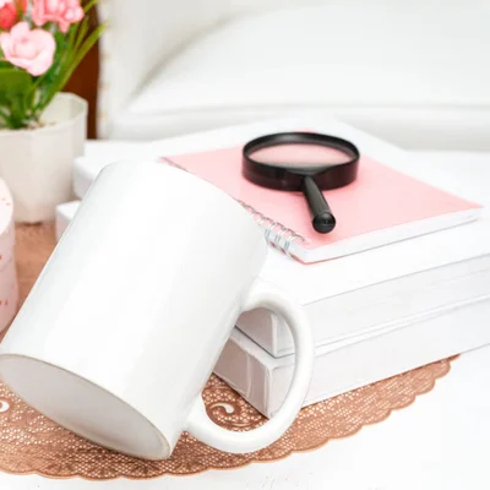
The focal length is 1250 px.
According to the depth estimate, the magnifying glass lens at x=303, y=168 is 658 mm from the camera.
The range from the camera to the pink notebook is 636 mm.
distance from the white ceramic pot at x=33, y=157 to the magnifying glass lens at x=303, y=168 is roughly 173 mm
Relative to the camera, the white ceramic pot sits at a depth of 747 mm.
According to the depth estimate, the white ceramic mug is 505 mm from the camera.
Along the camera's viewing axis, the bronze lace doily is 576 mm out.
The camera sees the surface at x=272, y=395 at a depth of 575 mm.
